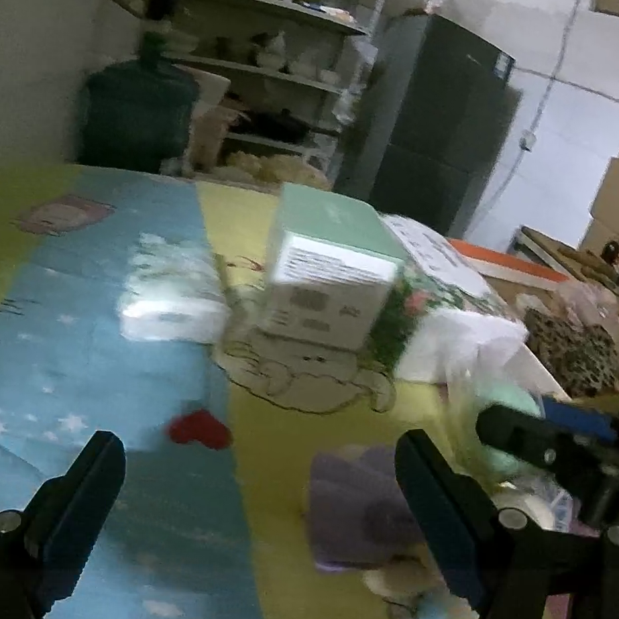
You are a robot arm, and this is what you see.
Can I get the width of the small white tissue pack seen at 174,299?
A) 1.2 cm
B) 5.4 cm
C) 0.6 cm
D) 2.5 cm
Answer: B
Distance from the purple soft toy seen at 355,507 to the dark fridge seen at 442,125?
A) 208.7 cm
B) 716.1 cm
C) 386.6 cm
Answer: A
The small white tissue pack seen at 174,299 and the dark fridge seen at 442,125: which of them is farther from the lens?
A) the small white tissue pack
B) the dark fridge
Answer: B
